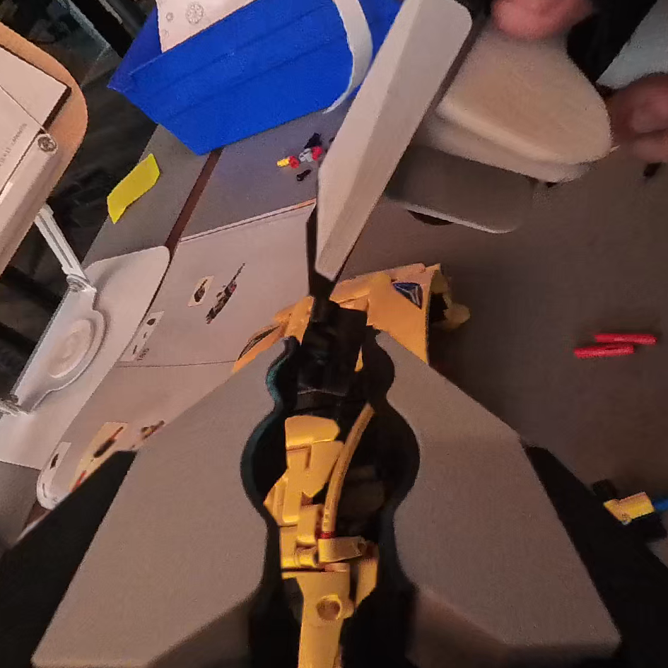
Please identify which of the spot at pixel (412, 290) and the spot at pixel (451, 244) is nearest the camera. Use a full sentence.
In the depth comparison of the spot at pixel (412, 290) and the spot at pixel (451, 244), the closer one is the spot at pixel (412, 290).
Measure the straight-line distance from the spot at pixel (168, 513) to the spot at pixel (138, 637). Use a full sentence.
Measured point to point, the spot at pixel (168, 513) and the spot at pixel (138, 637) are 0.020 meters apart.
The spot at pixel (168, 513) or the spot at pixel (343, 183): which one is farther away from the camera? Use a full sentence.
Looking at the spot at pixel (168, 513) and the spot at pixel (343, 183), the one further back is the spot at pixel (343, 183).
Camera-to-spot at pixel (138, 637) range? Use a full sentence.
Along the camera's viewing axis, the spot at pixel (138, 637) is 0.063 meters out.
